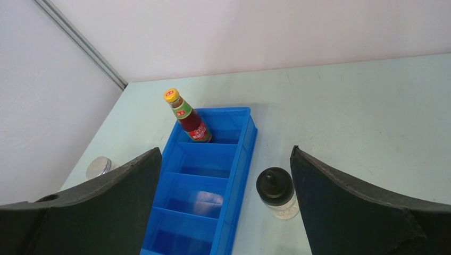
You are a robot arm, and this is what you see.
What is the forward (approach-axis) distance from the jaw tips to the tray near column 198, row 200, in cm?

12.2 centimeters from the fingertips.

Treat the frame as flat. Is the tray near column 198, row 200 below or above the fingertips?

The tray near column 198, row 200 appears below the fingertips in the frame.

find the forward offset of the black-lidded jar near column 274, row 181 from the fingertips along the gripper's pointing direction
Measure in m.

About 0.088 meters.

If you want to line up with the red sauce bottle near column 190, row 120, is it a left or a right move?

Looks like left.

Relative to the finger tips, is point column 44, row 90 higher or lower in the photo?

In the photo, point column 44, row 90 appears higher than the finger tips.

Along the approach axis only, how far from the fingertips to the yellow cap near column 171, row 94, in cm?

It's 28.0 centimeters.

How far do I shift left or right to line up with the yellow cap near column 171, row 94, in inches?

Approximately 4.6 inches to the left.

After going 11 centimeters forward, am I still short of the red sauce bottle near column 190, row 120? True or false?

true

